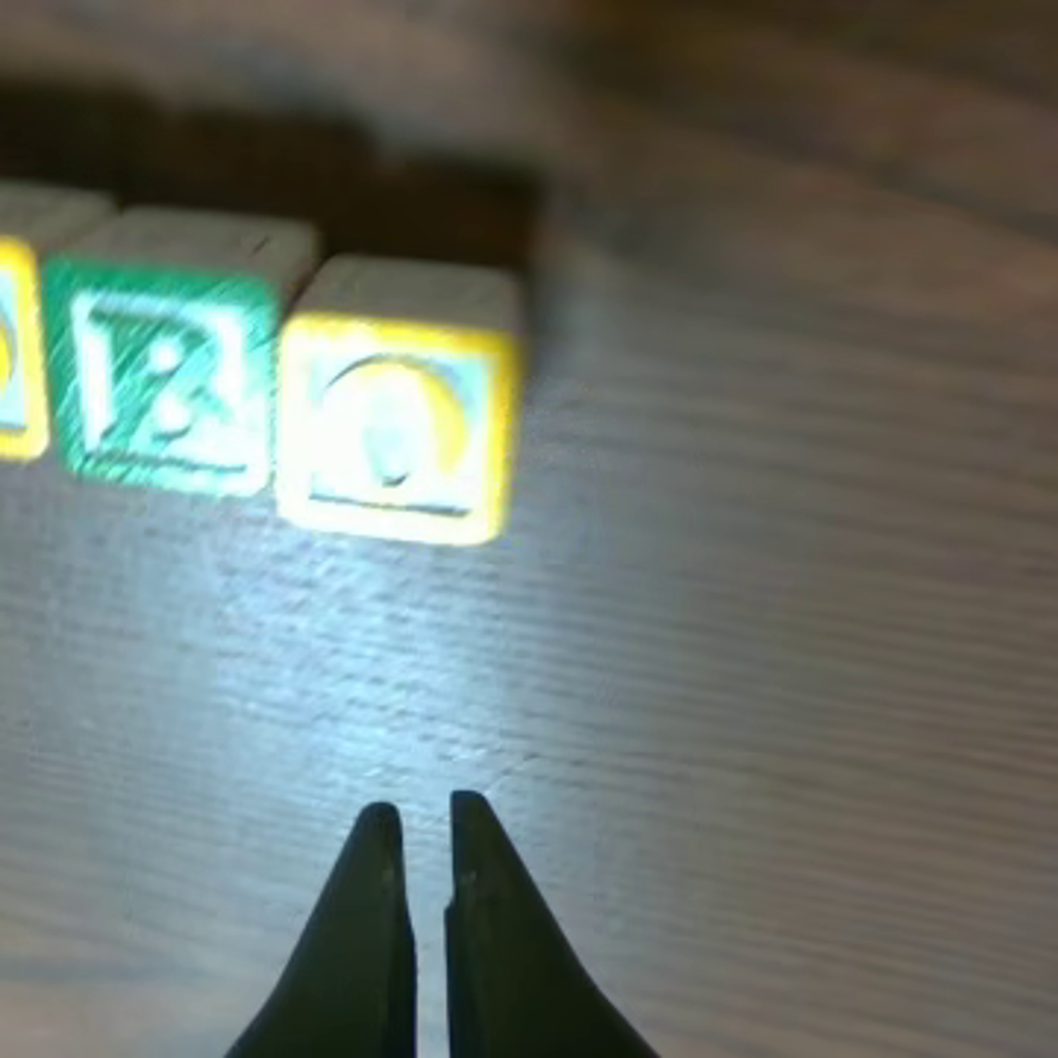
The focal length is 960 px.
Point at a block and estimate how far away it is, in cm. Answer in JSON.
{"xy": [401, 362], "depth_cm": 11.8}
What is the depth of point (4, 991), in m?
0.242
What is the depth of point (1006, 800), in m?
0.177
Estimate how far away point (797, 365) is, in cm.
14.3
